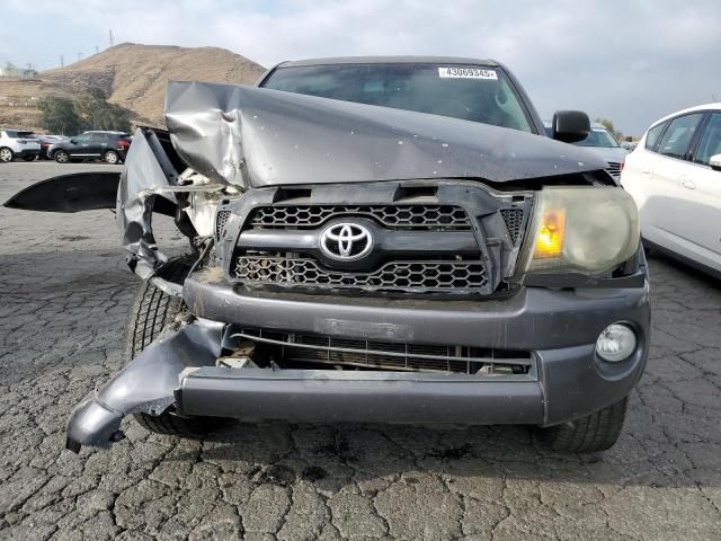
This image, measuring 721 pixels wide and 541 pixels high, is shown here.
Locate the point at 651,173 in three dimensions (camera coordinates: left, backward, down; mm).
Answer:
(-2847, -5883, -953)

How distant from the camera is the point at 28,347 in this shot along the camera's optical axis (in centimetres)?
368

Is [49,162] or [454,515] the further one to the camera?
[49,162]

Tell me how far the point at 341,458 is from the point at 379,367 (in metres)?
0.64

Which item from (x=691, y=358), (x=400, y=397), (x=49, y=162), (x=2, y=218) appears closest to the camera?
(x=400, y=397)

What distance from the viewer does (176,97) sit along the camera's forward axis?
2.46 meters

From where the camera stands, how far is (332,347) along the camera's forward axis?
202 centimetres

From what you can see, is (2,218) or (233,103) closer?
(233,103)

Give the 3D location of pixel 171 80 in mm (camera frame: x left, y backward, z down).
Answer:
(828, -2641, -833)

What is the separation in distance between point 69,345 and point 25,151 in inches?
1139

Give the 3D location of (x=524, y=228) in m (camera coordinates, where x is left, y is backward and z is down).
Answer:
(-0.52, -1.92, -0.13)

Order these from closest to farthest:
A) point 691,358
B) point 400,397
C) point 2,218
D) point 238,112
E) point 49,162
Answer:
point 400,397, point 238,112, point 691,358, point 2,218, point 49,162

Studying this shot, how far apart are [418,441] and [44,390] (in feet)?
6.31

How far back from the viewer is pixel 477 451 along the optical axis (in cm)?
258

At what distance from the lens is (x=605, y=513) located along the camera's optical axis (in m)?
2.16

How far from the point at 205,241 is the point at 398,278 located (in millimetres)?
909

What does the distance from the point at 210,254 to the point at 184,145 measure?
18.4 inches

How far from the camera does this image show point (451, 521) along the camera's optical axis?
83.0 inches

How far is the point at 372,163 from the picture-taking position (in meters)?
2.01

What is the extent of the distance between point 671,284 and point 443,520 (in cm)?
436

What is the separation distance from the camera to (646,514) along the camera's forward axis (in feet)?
7.04

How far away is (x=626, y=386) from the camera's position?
6.56ft

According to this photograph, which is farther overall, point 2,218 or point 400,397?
point 2,218
